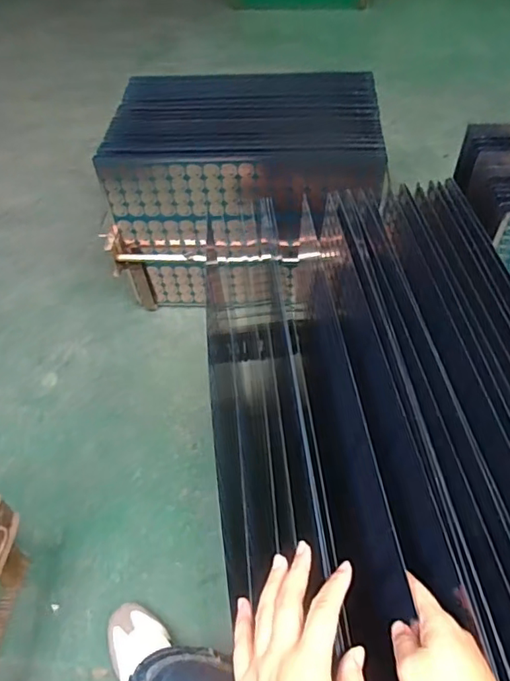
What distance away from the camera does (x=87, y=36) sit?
2213 millimetres

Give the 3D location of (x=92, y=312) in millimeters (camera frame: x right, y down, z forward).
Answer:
(-399, -69, 1278)

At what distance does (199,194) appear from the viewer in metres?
1.03

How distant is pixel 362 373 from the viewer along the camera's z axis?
565mm

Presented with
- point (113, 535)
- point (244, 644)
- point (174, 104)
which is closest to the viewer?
point (244, 644)

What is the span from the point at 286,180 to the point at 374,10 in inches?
72.72

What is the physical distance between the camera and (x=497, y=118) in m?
1.61

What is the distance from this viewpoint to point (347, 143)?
0.97 m

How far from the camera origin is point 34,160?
170.4cm

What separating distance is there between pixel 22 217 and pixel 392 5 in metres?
1.91

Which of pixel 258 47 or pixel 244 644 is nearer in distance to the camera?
pixel 244 644

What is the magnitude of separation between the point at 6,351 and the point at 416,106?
4.740 feet

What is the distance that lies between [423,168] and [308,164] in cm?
83.0

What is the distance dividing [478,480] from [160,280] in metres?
0.91

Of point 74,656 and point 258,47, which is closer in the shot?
point 74,656

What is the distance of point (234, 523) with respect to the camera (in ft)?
1.45

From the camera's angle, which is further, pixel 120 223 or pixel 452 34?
pixel 452 34

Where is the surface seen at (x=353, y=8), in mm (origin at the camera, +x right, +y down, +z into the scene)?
(434, -1458, 2291)

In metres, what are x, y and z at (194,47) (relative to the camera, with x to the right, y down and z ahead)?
(-0.262, -1.270, 2.261)

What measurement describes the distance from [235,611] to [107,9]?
2573 millimetres

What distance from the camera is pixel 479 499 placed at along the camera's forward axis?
0.44 meters

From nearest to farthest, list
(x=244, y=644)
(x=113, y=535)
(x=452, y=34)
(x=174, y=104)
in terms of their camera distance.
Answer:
(x=244, y=644), (x=113, y=535), (x=174, y=104), (x=452, y=34)

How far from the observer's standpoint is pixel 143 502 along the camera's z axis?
3.241 feet
